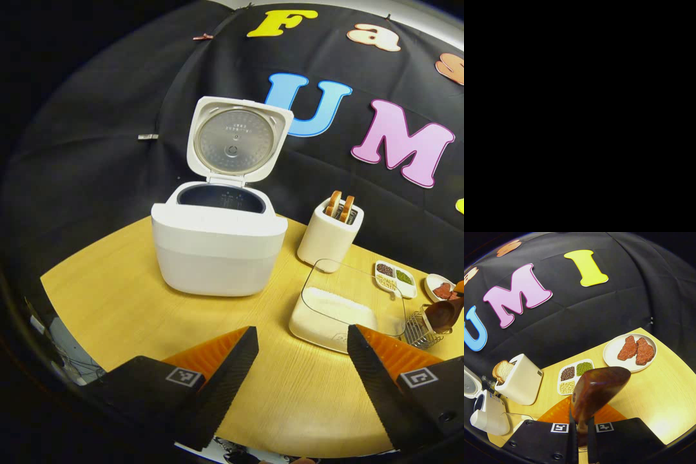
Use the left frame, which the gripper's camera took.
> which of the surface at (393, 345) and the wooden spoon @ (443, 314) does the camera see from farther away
The wooden spoon @ (443, 314).
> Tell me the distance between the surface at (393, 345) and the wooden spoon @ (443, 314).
0.348 m.
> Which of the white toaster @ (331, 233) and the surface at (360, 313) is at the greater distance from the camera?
The white toaster @ (331, 233).
